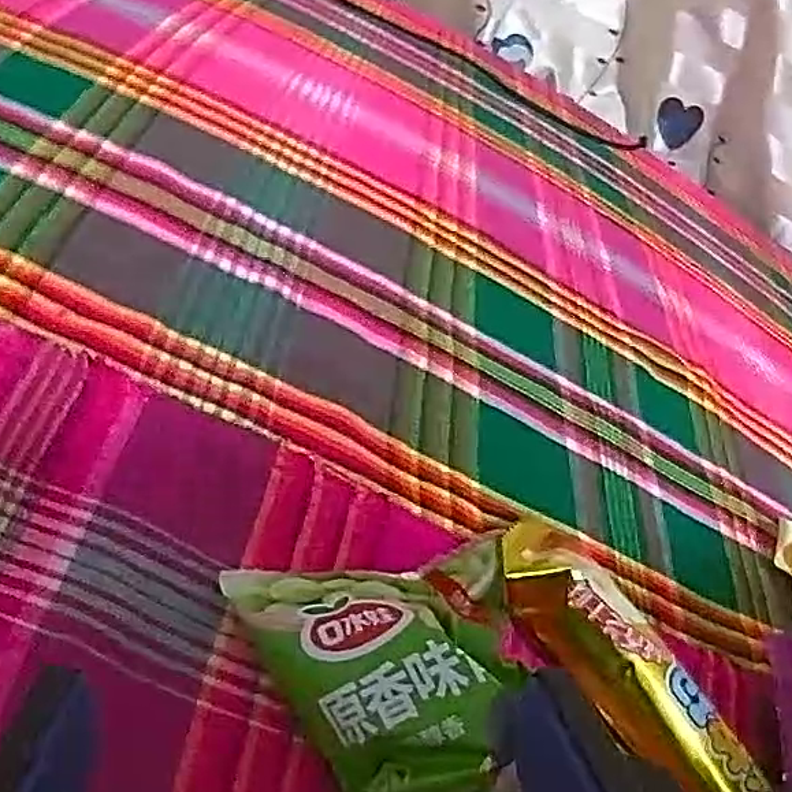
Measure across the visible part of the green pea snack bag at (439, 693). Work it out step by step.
Real size ≈ 4.2 cm
Opposite edges: (314, 747), (510, 664)
Apparent size = √((510 - 314)² + (747 - 664)²) = 213 px
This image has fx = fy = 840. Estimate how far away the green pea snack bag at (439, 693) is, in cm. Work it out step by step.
Depth = focal length · real size / apparent size = 840 · 4.2 / 213 = 16.6 cm
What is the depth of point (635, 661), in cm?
17.9
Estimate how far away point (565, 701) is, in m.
0.101
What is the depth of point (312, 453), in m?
0.211
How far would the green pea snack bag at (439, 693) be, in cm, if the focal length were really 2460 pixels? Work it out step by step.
Depth = focal length · real size / apparent size = 2460 · 4.2 / 213 = 48.5 cm
